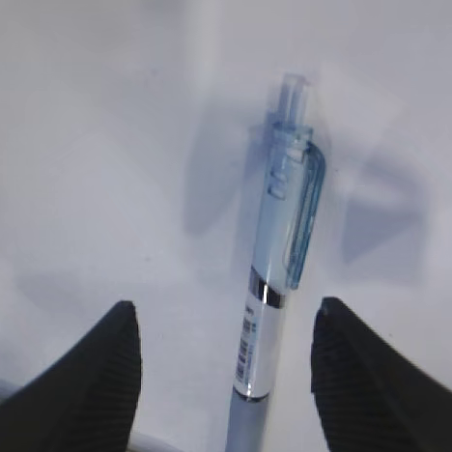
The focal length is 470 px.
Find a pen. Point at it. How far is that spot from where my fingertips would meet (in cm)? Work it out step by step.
Where the fingertips would meet: pixel (222, 312), depth: about 12.1 cm
Pen: pixel (296, 164), depth: about 13.0 cm
Forward = object depth - fingertip depth = 13.0 - 12.1 = 0.9 cm
Right of the fingertips: about 2.0 cm
Down from the fingertips: about -3.9 cm
Straight-line distance = sqrt(forward^2 + right^2 + down^2) = sqrt(0.9^2 + 2.0^2 + (-3.9)^2) = 4.5 cm
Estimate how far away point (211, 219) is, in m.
0.14
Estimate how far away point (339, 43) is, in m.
0.12
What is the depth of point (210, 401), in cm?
16.3
